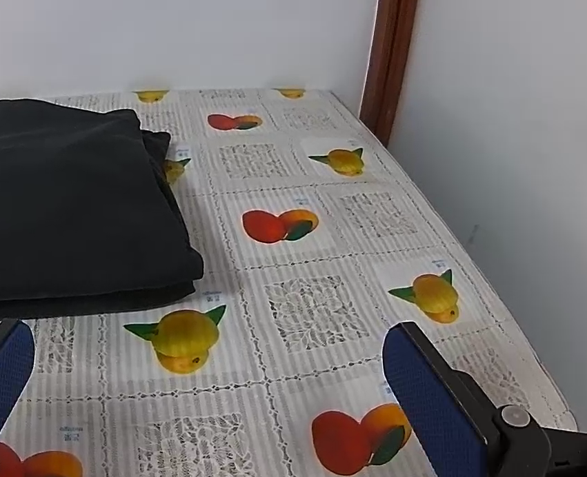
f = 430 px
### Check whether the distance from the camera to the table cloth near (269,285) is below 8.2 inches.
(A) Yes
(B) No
B

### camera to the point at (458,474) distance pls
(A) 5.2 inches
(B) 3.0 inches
B

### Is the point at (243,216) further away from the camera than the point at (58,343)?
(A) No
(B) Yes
B

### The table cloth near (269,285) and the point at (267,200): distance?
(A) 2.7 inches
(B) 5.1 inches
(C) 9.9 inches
B

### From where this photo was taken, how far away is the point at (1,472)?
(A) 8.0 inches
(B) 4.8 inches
A

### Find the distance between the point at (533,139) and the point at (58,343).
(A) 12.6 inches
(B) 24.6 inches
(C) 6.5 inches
B

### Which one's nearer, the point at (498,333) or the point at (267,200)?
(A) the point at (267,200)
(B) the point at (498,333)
B

